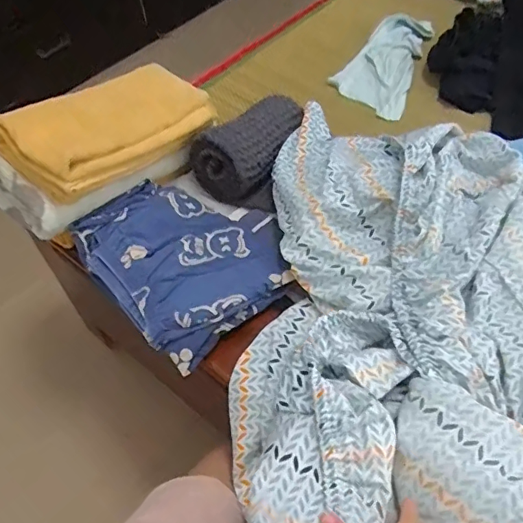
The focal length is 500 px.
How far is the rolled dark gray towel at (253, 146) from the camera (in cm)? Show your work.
Endpoints: (272, 95), (238, 206)
Real size ≈ 18.7 cm
Size in the image = √((272 − 238)² + (206 − 95)²) = 116 px
Distance from the camera = focal length × real size ÷ size in the image = 500 × 18.7 ÷ 116 = 80.6 cm
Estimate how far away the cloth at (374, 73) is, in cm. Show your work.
Endpoints: (427, 20), (378, 116)
Real size ≈ 22.8 cm
Size in the image = √((427 − 378)² + (116 − 20)²) = 108 px
Distance from the camera = focal length × real size ÷ size in the image = 500 × 22.8 ÷ 108 = 105.6 cm
